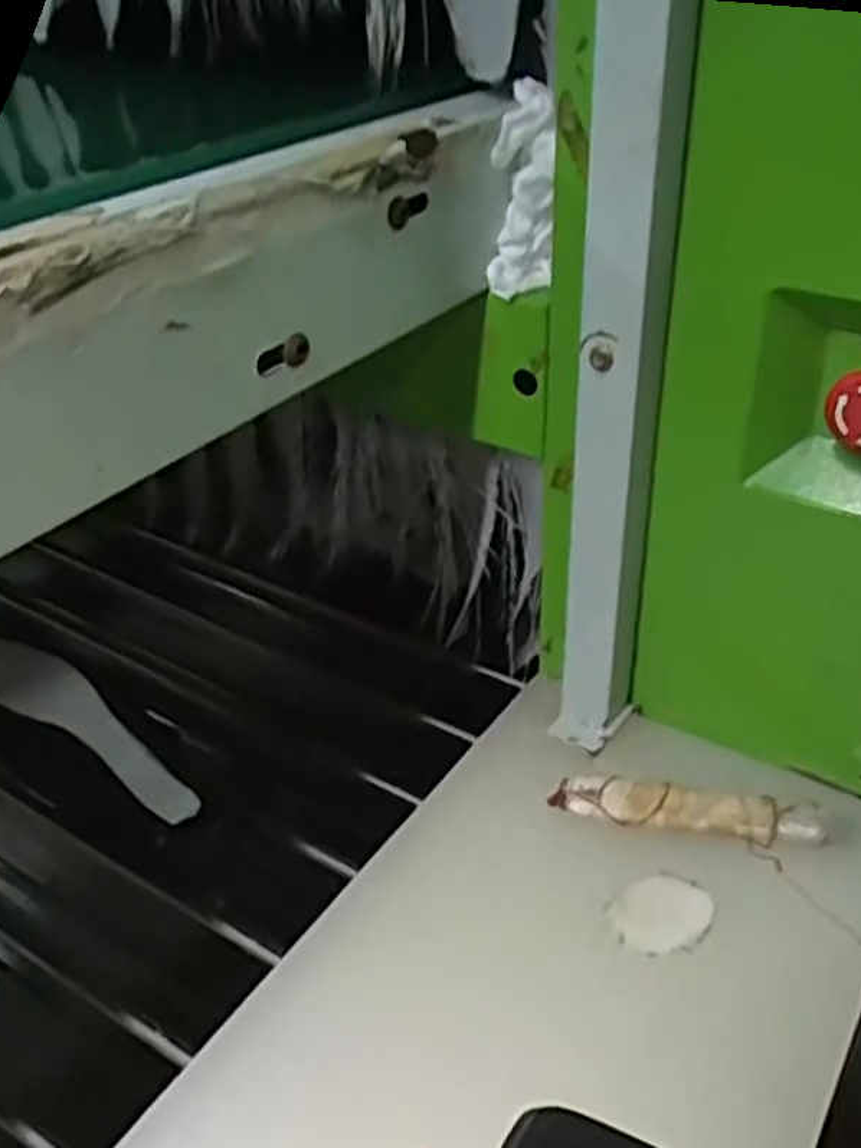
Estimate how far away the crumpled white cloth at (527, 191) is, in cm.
49.9
